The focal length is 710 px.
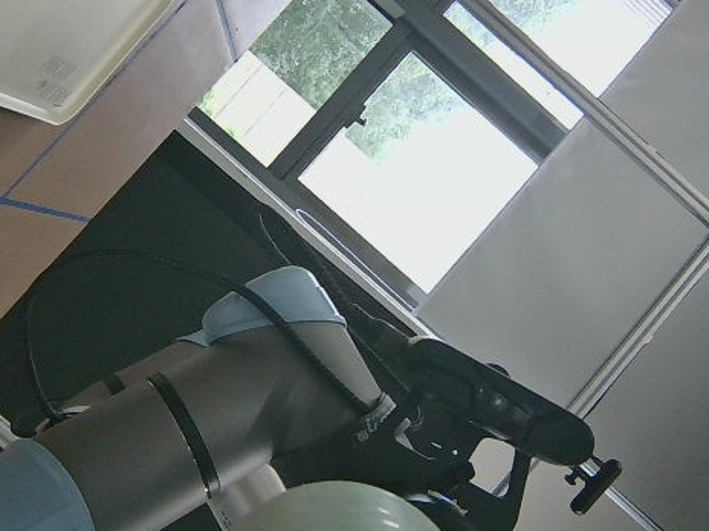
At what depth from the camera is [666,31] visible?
2.544 meters

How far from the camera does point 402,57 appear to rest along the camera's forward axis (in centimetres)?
279.3

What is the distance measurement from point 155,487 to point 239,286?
133 millimetres

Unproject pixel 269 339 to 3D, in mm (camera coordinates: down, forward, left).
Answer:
(45, 428, 51)

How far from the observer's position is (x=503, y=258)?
2404mm

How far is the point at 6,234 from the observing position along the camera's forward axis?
0.992 metres

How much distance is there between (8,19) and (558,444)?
564mm

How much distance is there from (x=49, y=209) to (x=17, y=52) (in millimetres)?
447

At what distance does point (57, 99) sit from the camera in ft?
2.647

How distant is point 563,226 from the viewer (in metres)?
2.397

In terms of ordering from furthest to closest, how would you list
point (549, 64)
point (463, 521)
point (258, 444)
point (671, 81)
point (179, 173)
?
point (671, 81) > point (179, 173) > point (549, 64) > point (258, 444) > point (463, 521)

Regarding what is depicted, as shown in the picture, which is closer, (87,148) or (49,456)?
(49,456)

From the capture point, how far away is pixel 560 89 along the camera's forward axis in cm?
138.7

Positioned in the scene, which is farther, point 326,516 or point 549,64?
point 549,64

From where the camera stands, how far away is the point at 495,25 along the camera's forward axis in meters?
1.348

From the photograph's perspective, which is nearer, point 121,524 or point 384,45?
point 121,524

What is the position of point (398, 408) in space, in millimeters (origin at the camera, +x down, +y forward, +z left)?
(76, 381, -23)

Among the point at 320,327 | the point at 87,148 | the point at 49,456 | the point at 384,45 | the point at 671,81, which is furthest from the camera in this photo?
the point at 384,45

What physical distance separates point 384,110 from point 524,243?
80.9cm

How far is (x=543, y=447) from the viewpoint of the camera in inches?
13.77

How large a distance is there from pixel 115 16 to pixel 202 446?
0.566 m

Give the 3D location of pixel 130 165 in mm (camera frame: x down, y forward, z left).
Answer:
(-176, 1241, 394)

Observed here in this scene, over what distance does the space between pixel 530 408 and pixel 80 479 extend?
0.229 metres
